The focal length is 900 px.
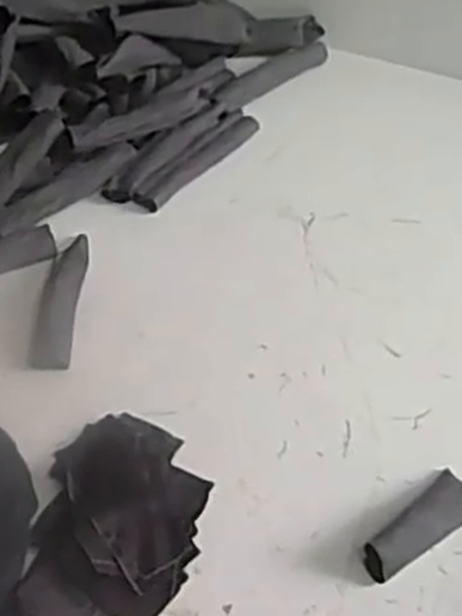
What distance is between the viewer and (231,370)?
2.419ft

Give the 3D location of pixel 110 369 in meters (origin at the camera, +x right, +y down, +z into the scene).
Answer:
(-0.098, 0.050, 0.722)

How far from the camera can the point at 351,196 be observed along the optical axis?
35.01 inches

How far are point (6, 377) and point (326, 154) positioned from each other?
400 mm

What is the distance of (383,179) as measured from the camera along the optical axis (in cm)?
90.7

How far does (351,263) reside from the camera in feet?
2.711

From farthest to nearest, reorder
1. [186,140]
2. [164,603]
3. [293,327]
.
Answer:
1. [186,140]
2. [293,327]
3. [164,603]

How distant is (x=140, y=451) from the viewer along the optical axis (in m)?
0.672

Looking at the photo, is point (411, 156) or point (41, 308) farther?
point (411, 156)

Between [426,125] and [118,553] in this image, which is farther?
[426,125]

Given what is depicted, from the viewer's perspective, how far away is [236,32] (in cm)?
95.0

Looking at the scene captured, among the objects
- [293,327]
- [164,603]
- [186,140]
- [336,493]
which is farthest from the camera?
[186,140]

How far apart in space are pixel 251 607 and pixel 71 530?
5.44 inches

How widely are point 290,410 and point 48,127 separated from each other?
0.338 metres

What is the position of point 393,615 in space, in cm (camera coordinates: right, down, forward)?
(11.3, 21.3, 60.9)

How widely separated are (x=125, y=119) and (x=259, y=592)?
18.13 inches

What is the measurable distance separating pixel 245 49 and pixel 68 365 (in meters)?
0.421

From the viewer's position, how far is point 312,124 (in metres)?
0.942

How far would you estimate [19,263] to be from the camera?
77.8cm

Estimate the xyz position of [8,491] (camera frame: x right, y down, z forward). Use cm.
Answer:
(-15.6, 12.8, 61.0)

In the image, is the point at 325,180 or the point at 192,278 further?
the point at 325,180

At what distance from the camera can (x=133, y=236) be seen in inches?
32.33

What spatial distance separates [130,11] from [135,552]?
21.88 inches
